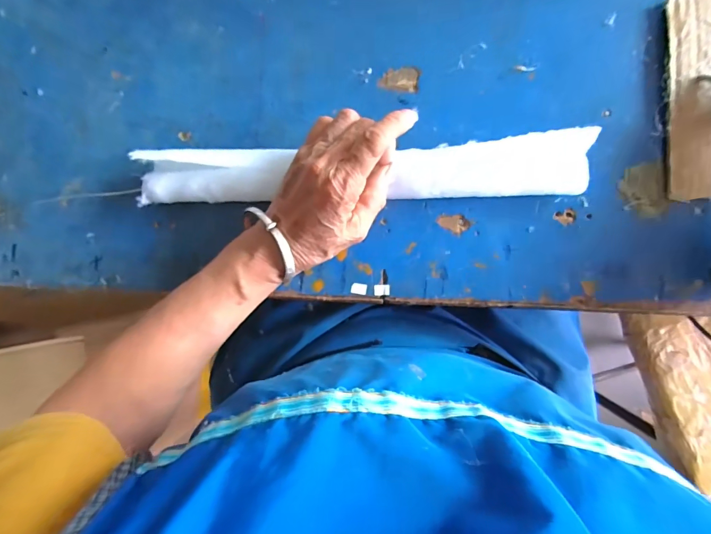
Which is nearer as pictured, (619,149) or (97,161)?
(619,149)

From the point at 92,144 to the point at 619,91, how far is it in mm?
427

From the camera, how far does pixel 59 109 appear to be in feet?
1.024

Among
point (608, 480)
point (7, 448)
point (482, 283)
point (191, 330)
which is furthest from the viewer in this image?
point (482, 283)

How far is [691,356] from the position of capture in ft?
1.592

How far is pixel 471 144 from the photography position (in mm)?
260

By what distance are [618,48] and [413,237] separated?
20.9cm

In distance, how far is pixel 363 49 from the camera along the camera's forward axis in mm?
293

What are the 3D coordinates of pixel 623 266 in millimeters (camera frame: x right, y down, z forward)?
(207, 0, 284)

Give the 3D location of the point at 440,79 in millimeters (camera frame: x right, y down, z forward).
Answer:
(67, -148, 290)

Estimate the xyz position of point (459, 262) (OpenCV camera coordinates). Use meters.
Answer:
(0.084, -0.004, 0.295)

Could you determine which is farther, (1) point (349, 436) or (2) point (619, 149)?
(2) point (619, 149)

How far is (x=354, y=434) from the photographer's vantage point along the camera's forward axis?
164mm

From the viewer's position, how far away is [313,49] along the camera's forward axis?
295 mm

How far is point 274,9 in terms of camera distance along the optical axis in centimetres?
29.5

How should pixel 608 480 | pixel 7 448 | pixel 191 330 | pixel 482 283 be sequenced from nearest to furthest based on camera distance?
pixel 608 480, pixel 7 448, pixel 191 330, pixel 482 283

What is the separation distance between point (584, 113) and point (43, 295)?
28.35 inches

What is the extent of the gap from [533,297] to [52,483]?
31.4 cm

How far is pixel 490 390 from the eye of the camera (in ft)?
0.713

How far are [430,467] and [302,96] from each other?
0.908 ft

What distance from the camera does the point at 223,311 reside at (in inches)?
10.21

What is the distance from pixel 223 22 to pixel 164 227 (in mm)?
175

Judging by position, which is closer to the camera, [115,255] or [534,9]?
[534,9]
